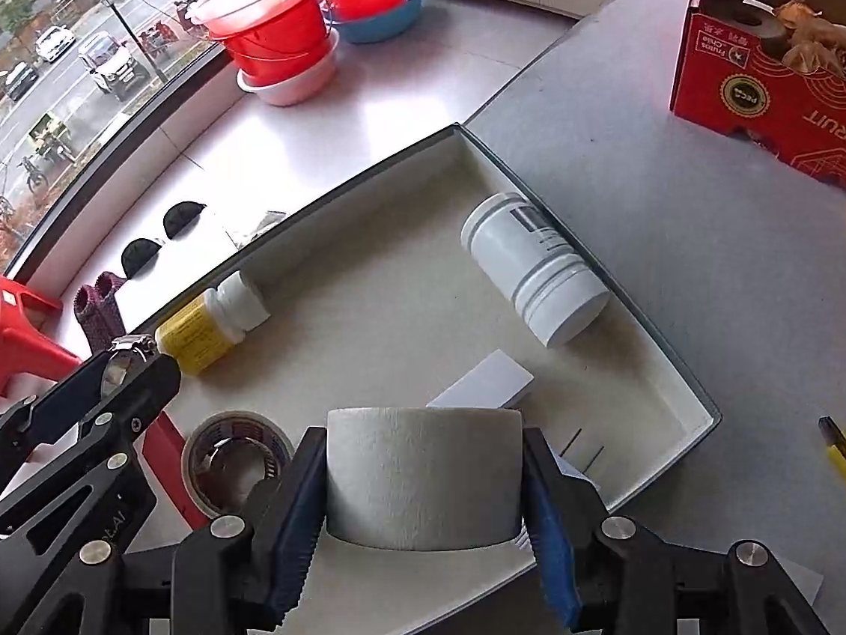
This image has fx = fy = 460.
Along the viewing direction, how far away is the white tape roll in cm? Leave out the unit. 8.9
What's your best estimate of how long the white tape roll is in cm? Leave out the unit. 4.3
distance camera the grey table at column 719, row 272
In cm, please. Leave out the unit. 21.8
